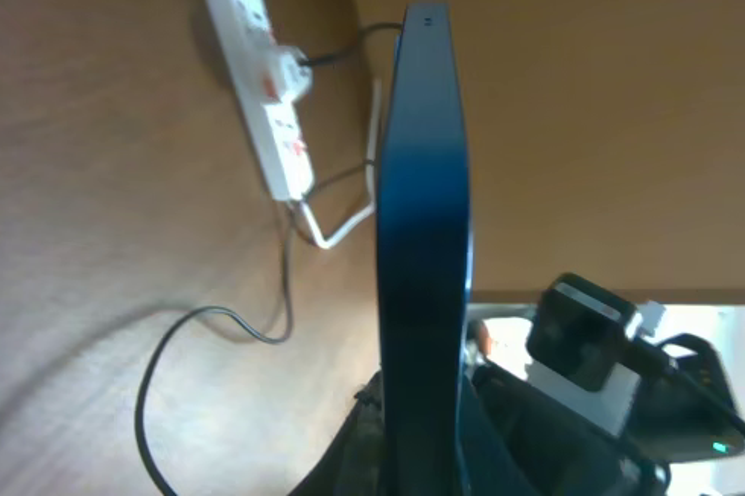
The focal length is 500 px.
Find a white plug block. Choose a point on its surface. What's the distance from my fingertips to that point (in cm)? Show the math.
Where the fingertips would meet: pixel (426, 397), depth ≈ 9.5 cm
White plug block: pixel (269, 76), depth ≈ 44.0 cm
Ahead = object depth − fingertip depth = 44.0 − 9.5 = 34.5 cm
Right of the fingertips ≈ -14.3 cm
Down from the fingertips ≈ -16.4 cm
Total distance = √(ahead² + right² + down²) = √(34.5² + (-14.3)² + (-16.4)²) = 40.8 cm
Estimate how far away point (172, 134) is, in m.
0.384
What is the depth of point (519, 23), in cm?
75.2
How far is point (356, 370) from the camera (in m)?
0.690
